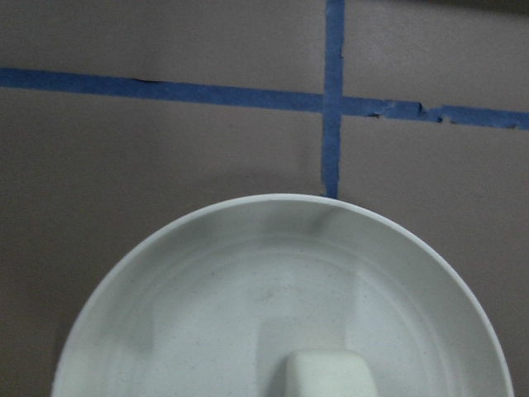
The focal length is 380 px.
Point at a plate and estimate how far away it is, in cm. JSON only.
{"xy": [207, 314], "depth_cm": 18.6}
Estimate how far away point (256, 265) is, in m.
0.188
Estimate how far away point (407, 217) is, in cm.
20.1
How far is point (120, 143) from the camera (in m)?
0.194
